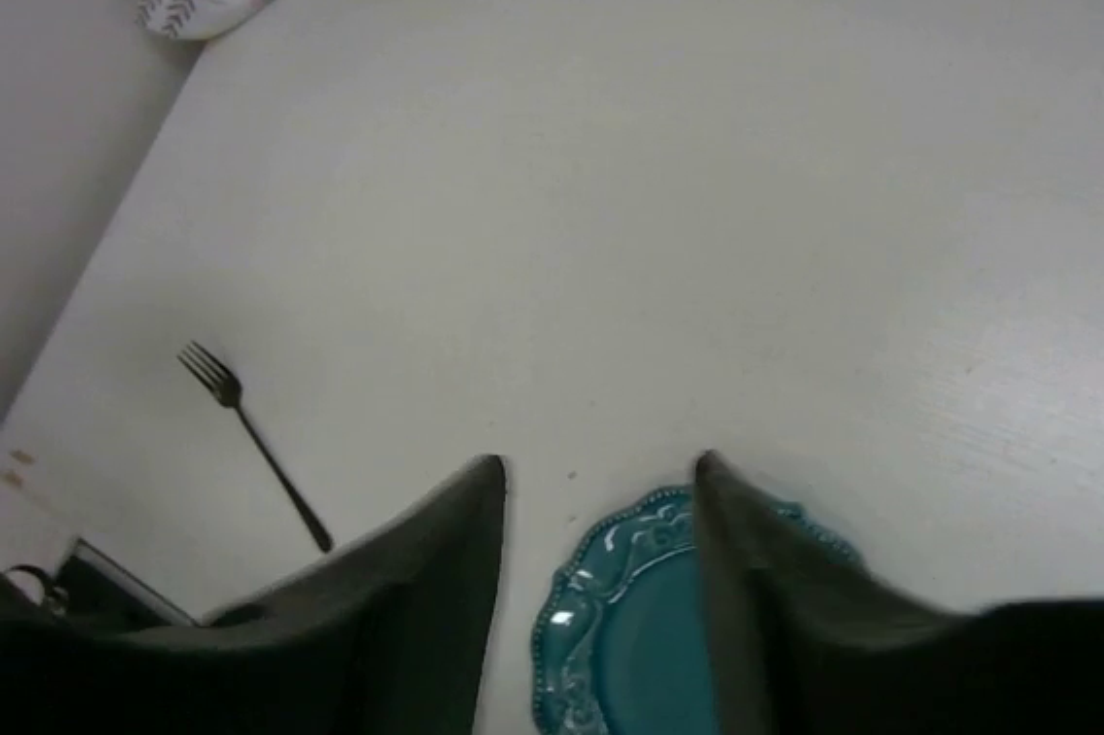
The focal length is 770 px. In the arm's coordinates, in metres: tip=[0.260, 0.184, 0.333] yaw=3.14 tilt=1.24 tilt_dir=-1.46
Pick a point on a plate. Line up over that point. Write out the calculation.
Plate: at (619, 652)
Where the gripper would land: (801, 580)
Error right in the image ~ -0.104 m
Error up in the image ~ -0.036 m
Image right, in the arm's axes = (cos(yaw), sin(yaw)) = (cos(3.14), sin(3.14)) = (-1.000, 0.002)
Image up, in the arm's axes = (-sin(yaw), cos(yaw)) = (-0.002, -1.000)
Move = error right * image right + error up * image up = -0.104 * (-1.000, 0.002) + (-0.036) * (-0.002, -1.000) = (0.104, 0.036) m
Target = tip + move = (0.260, 0.184) + (0.104, 0.036) = (0.364, 0.220) m
Distance to move = sqrt(0.104**2 + 0.036**2) = 0.110 m
Lined up already (within 0.02 m)? 0.110 >= 0.02, so no
